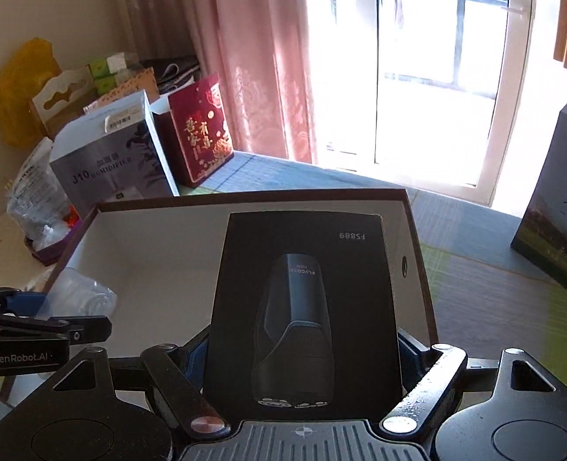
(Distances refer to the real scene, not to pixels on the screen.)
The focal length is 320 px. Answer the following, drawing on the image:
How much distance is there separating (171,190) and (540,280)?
0.492 meters

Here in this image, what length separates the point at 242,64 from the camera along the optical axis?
53.21 inches

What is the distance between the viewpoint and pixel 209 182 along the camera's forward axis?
54.2 centimetres

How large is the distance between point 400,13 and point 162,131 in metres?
1.198

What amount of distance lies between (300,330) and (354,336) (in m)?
0.020

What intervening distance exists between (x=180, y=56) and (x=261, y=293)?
1664mm

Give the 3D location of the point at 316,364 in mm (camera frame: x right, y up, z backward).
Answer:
(11, -46, -105)

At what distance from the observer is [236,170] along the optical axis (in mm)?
557

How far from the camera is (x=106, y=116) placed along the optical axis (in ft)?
1.165

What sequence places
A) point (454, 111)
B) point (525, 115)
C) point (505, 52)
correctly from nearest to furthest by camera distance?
point (505, 52)
point (525, 115)
point (454, 111)

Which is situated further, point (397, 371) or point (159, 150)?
point (159, 150)

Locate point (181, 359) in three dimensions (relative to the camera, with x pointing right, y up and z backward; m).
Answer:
(-0.033, -0.041, -0.096)

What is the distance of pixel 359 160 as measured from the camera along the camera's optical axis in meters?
1.682

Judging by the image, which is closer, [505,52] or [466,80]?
[505,52]

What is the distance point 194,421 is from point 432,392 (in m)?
0.054

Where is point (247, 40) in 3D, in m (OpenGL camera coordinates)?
(-0.170, 0.840, -1.272)

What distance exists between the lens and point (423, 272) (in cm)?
22.1

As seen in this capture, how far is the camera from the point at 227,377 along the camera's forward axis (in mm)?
105

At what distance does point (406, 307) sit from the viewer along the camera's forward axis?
0.908 feet

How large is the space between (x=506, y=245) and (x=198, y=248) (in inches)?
15.44

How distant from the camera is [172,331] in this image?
0.326 meters

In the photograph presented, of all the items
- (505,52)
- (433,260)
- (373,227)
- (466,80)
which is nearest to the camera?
(373,227)

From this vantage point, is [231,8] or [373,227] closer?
[373,227]
